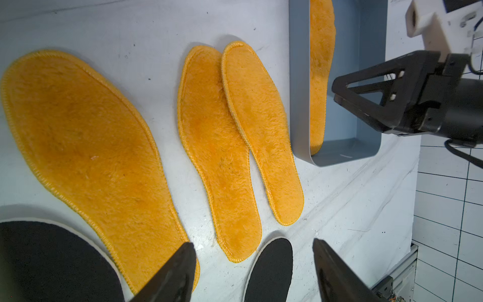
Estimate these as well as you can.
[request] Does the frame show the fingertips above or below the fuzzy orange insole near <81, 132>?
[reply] In the frame, the fingertips are below the fuzzy orange insole near <81, 132>.
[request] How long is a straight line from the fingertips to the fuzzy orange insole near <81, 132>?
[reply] About 0.15 m from the fuzzy orange insole near <81, 132>.
